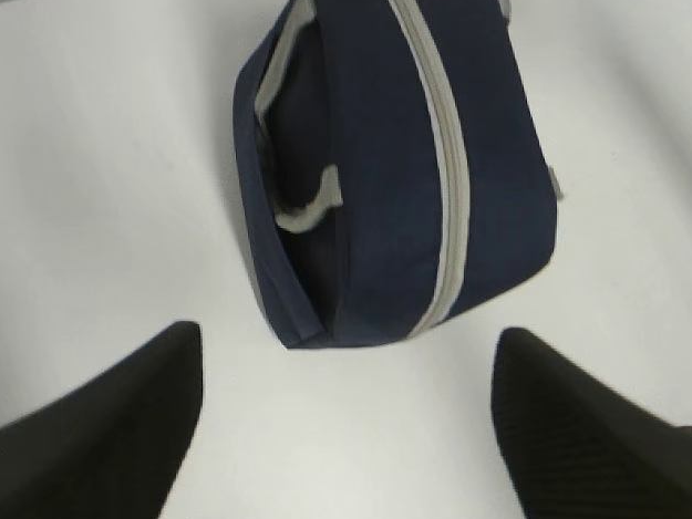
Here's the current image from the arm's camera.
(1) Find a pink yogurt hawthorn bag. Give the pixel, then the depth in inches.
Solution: I don't see the pink yogurt hawthorn bag anywhere in the frame.
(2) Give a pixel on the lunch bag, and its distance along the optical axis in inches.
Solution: (x=400, y=172), 10.2 inches
